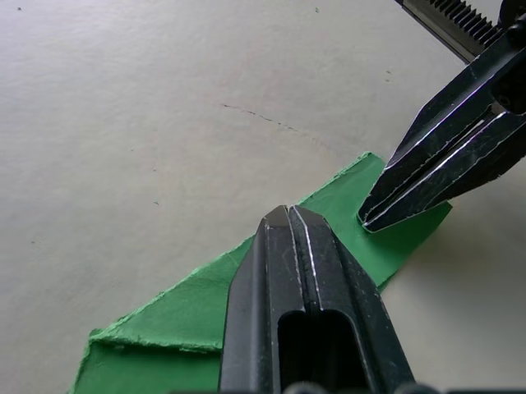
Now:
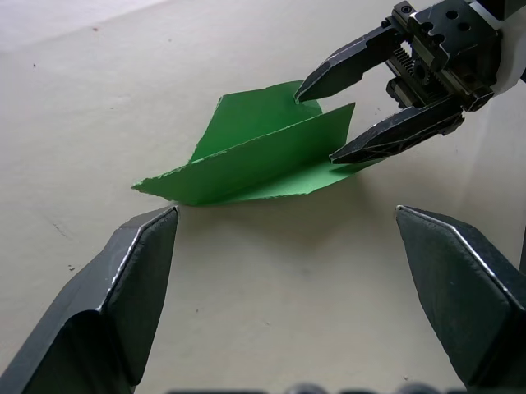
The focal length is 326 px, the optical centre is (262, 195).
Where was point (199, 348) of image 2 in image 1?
out of view
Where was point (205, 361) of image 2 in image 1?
out of view
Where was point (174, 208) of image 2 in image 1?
on the gripper
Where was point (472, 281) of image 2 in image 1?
on the gripper
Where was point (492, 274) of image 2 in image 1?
on the gripper
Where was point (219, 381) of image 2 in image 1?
out of view
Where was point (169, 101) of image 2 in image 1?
[20, 117]
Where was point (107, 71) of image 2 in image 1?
out of view
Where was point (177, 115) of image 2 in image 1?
[40, 144]
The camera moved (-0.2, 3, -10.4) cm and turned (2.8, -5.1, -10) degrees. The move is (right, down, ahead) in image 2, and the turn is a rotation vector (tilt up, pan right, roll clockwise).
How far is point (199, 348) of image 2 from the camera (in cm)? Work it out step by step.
Same point in image 1: out of view, so can't triangulate
Estimated depth ≈ 13.8 cm
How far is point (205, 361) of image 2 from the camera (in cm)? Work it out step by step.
Same point in image 1: out of view, so can't triangulate
Estimated depth ≈ 13.5 cm
